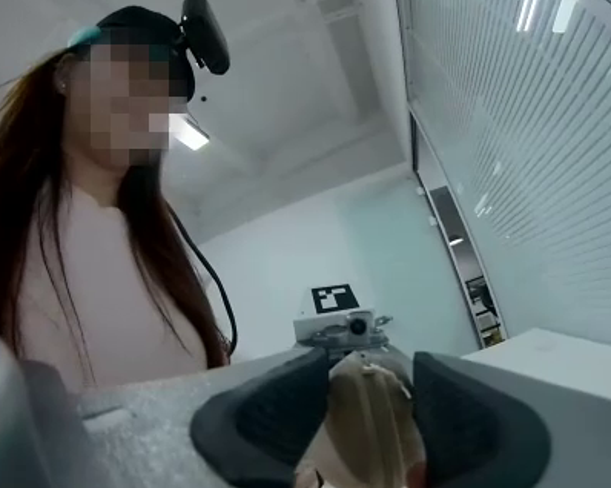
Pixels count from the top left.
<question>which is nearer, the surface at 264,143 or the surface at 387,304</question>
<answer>The surface at 387,304</answer>
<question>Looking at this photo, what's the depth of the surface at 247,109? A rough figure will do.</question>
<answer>2.6 m</answer>
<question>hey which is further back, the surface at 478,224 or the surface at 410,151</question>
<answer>The surface at 410,151</answer>
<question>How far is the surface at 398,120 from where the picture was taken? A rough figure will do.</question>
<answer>1.9 m</answer>
